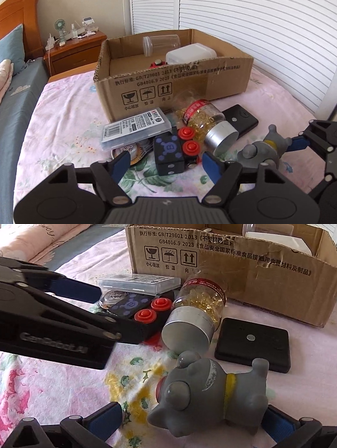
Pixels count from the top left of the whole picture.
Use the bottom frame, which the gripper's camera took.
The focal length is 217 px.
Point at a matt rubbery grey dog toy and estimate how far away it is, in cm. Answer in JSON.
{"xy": [208, 397], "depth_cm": 12.0}
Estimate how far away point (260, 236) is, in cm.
24.4
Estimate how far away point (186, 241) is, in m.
0.204
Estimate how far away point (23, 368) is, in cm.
17.2
